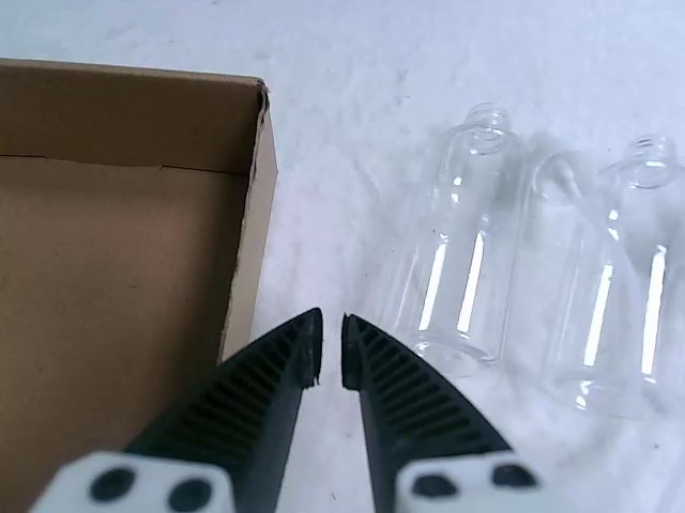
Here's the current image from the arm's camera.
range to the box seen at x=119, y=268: 7.9 in
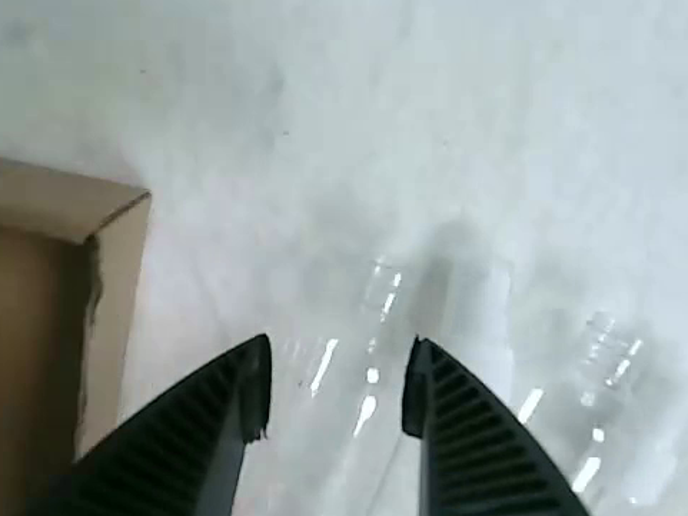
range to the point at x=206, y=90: 7.6 in
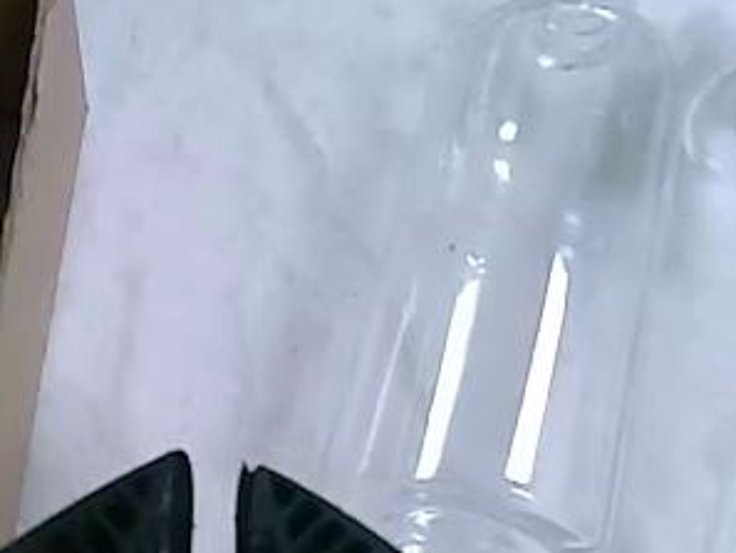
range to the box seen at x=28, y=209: 6.3 in
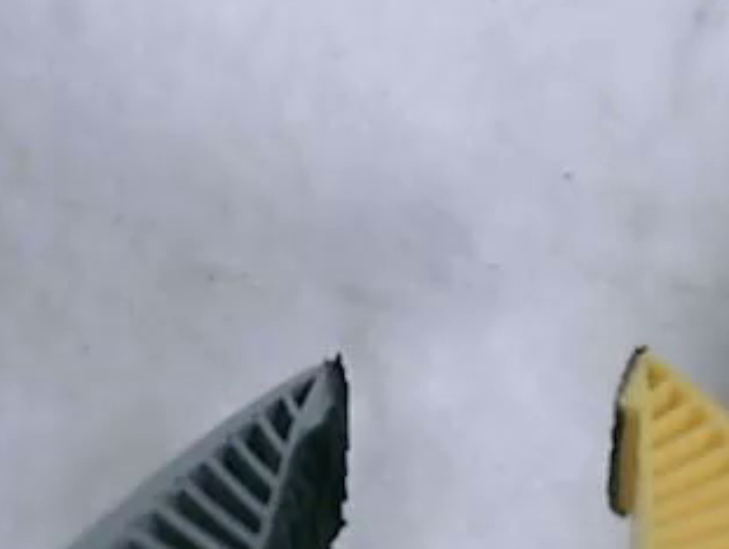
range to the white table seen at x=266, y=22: 6.1 in
